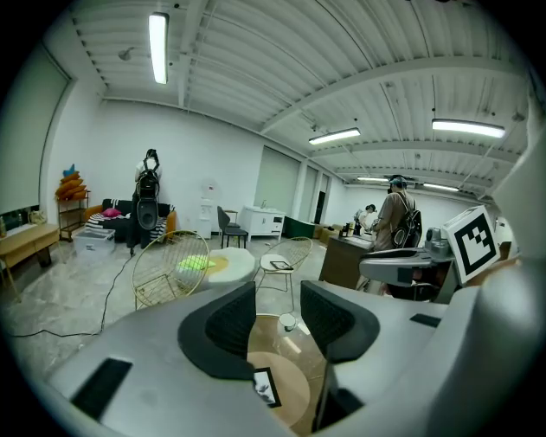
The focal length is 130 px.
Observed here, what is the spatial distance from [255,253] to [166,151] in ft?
8.75

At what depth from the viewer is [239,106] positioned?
2119 millimetres

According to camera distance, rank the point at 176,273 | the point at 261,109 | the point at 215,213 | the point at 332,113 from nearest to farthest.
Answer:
the point at 176,273 → the point at 332,113 → the point at 261,109 → the point at 215,213

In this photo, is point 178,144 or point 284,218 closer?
point 178,144

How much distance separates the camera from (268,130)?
2.64 meters

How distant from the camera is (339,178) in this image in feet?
16.85

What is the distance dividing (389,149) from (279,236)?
335.8cm

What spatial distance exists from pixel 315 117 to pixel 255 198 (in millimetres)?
2324

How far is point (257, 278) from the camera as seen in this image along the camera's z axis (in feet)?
5.23

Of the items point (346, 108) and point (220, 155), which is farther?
point (220, 155)

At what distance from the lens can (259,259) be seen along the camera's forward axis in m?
2.18

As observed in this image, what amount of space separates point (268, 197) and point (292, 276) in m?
2.40

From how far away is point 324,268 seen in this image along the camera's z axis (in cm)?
144.0

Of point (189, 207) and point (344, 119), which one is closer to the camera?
point (344, 119)

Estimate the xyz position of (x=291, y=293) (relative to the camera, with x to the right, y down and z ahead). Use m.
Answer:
(0.208, 0.874, 1.387)

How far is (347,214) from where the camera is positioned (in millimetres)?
5344

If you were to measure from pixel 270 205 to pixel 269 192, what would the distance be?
1.231 ft

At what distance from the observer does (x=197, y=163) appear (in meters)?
2.40

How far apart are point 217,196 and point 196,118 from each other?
5.778 feet

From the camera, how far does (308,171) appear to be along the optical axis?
4.36 m

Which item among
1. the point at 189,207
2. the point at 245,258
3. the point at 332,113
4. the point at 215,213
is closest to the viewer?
the point at 245,258

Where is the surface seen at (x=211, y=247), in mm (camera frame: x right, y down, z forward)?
(-1130, 523, 2262)

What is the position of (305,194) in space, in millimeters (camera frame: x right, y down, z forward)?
(1120, -853, 4480)
